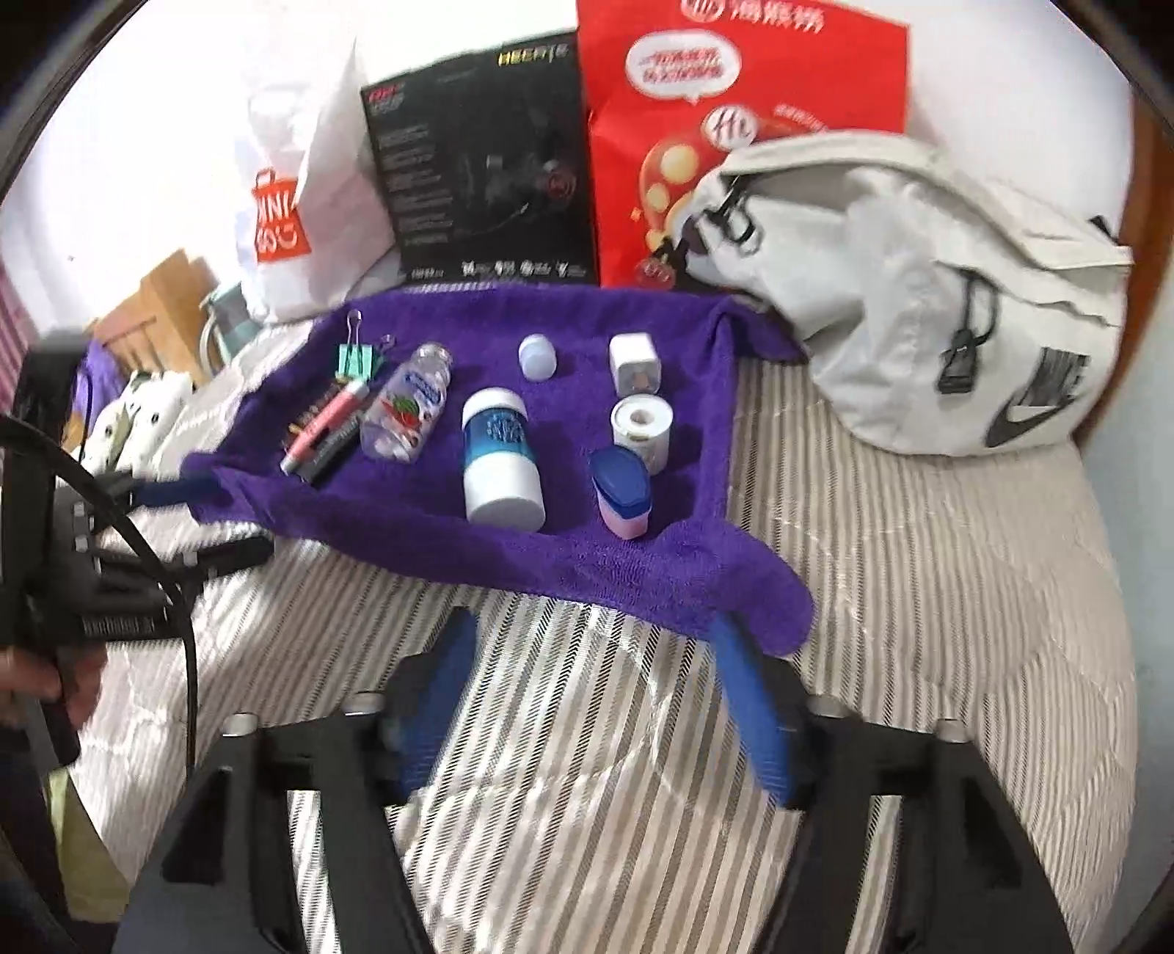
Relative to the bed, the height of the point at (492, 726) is 0 millimeters.
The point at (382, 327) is 18 millimeters above the bed.
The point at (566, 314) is 23 millimeters above the bed.
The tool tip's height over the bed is 60 millimeters.
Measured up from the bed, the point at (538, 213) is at 75 millimeters.
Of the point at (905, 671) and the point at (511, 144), the point at (511, 144) is higher.
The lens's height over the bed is 185 millimeters.
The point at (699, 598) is 27 millimeters above the bed.
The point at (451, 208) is 87 millimeters above the bed.
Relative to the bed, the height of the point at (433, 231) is 65 millimeters.
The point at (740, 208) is 112 millimeters above the bed.
